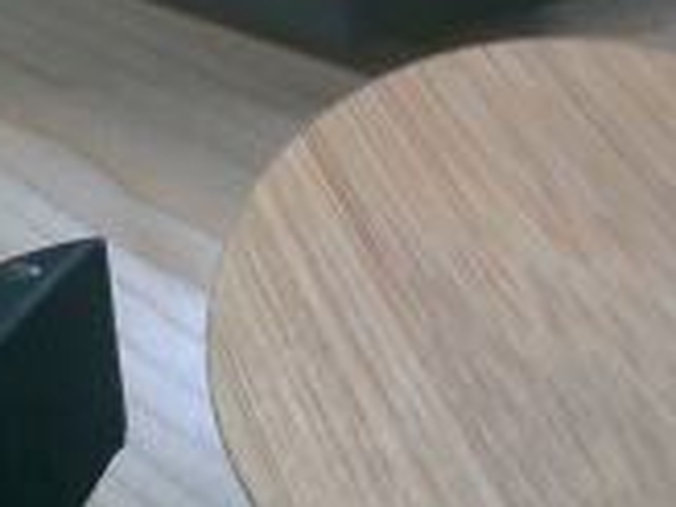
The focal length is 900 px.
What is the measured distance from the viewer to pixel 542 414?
0.08 meters

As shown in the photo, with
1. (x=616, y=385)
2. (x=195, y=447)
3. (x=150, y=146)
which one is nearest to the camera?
(x=616, y=385)

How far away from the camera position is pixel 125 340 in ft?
0.59

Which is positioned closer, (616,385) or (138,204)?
(616,385)

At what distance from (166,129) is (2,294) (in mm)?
134

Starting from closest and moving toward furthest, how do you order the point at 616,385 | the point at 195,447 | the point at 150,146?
the point at 616,385 → the point at 195,447 → the point at 150,146

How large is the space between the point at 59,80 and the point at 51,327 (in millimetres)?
158

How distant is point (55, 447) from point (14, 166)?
0.463 feet

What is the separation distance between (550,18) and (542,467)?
171mm

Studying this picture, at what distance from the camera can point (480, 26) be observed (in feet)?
0.73

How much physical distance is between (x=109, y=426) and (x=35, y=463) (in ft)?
0.05

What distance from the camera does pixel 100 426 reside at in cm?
9.3

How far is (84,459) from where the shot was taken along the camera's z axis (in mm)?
90

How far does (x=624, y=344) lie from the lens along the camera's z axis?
0.08 metres

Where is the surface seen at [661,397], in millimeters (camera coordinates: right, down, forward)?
(29, 13, 79)

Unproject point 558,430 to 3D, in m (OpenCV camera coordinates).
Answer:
(0.020, 0.016, 0.079)

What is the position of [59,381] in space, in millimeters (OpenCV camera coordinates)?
(-25, 11, 85)

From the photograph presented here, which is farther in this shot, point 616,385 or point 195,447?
point 195,447

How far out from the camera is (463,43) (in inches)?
8.69

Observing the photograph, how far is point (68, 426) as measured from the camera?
86 millimetres

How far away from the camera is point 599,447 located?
0.254 feet
